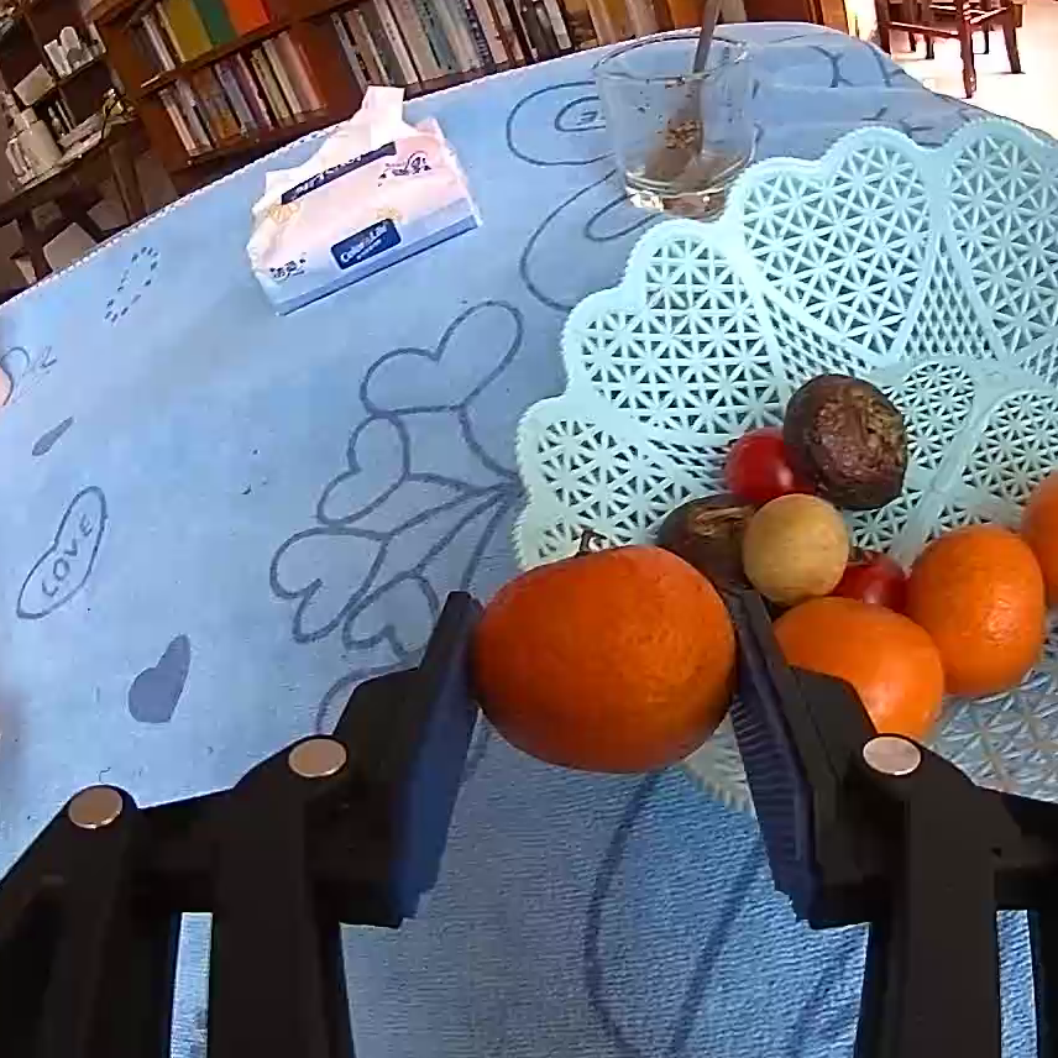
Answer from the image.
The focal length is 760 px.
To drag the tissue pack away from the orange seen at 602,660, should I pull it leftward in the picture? Yes.
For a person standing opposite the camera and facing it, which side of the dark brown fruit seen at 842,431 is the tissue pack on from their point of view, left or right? Right.
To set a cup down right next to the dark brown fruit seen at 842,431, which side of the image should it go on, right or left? Right.
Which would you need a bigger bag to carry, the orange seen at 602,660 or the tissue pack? The tissue pack.
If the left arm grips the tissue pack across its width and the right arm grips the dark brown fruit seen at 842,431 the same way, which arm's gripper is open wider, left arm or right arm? Left arm.
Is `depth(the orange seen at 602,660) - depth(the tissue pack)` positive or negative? Negative.
